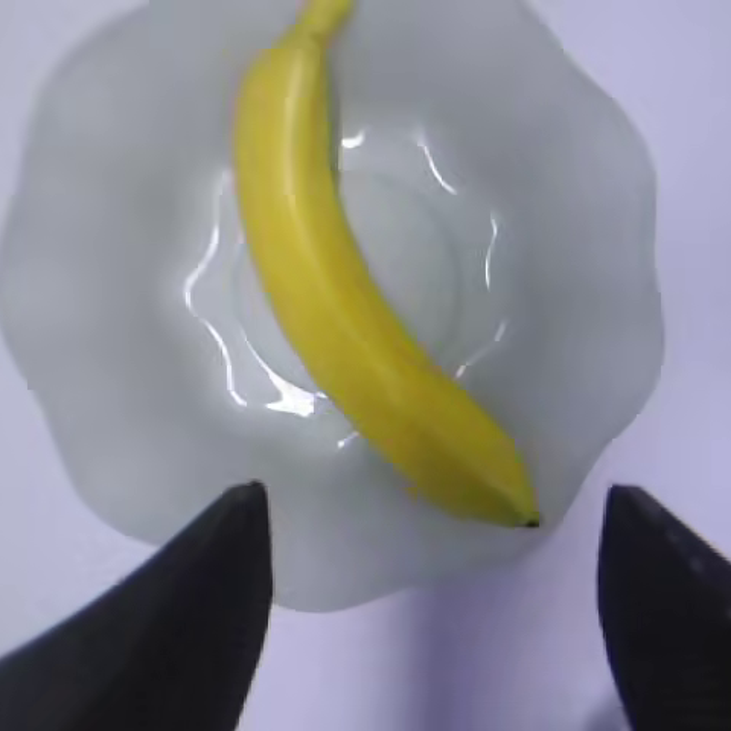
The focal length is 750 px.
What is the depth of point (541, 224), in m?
0.26
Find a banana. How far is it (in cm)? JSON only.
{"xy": [456, 457], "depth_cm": 24.8}
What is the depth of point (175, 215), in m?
0.27
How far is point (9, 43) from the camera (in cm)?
27.2
